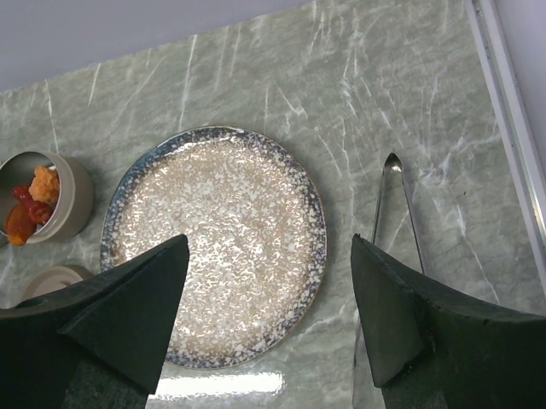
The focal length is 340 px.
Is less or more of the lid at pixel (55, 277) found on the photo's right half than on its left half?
less
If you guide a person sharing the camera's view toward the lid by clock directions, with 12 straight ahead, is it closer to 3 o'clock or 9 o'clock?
9 o'clock
